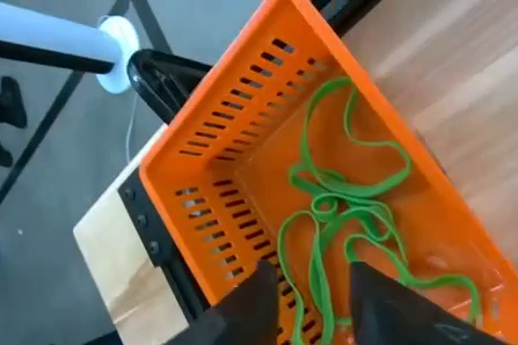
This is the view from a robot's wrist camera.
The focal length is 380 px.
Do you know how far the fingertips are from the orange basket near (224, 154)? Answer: Around 4.4 inches to the orange basket near (224, 154).
